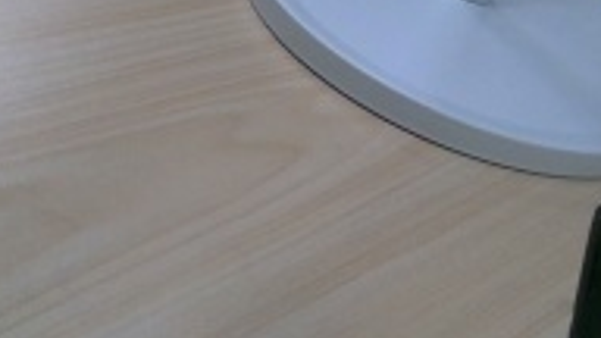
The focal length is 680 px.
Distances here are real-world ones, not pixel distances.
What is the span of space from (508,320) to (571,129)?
9.3cm

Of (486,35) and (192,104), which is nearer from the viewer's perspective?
(192,104)

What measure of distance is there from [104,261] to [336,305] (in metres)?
0.064

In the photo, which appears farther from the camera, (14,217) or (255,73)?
(255,73)

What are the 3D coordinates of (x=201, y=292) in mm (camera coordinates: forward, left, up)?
(177, 26, -33)

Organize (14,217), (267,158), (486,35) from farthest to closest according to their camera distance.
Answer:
(486,35), (267,158), (14,217)

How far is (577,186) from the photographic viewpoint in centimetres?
26.6

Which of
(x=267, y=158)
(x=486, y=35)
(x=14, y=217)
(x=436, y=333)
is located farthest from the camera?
(x=486, y=35)

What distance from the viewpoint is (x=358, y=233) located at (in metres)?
0.212

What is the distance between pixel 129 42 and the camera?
0.243 metres

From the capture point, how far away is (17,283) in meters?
0.160

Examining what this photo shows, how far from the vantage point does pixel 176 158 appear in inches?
8.23

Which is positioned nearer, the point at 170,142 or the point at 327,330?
the point at 327,330

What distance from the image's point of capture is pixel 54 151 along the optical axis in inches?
7.66

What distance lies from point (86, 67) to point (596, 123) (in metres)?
0.191

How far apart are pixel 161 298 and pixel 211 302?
13 mm

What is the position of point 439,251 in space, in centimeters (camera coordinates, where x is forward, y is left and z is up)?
(21.8, -4.1, -2.6)

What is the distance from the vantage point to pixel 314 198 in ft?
0.709

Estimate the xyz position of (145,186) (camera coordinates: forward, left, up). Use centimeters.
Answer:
(19.7, 4.6, -0.5)

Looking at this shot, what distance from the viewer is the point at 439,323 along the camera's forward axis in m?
0.197

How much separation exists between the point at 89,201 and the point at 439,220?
112 mm

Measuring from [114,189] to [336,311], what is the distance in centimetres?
7.1

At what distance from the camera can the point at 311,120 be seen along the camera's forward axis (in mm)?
244
